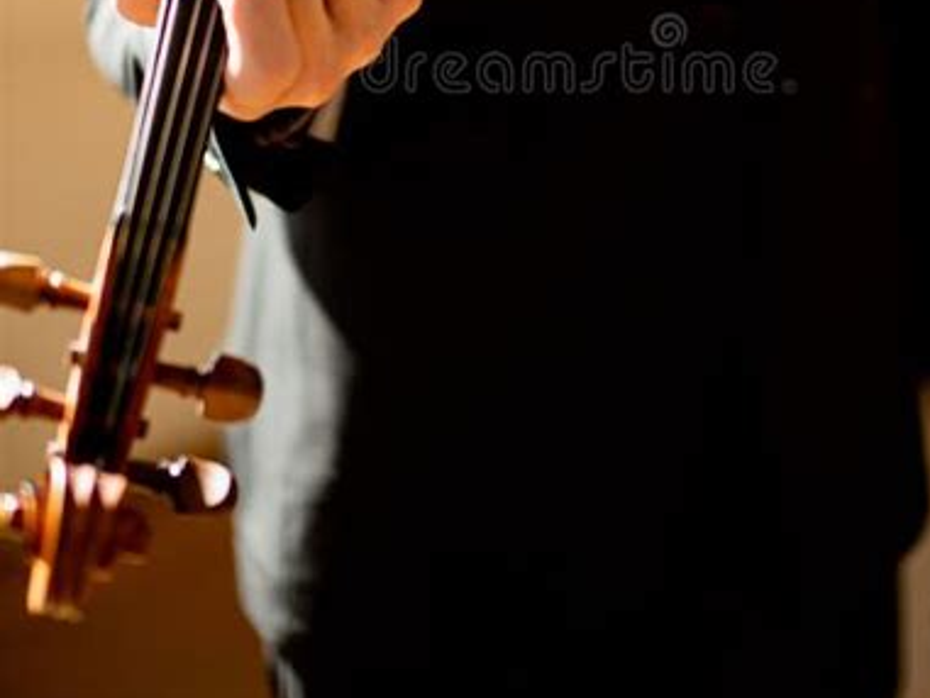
The violin tuning peg near <216, 386> has a width of 2.1 cm.
Relative to the camera, the black suit jacket near <684, 69> sits at a depth of 115.0 cm.
The z-distance from the camera to the violin neck near <194, 25> is 87.5 cm.
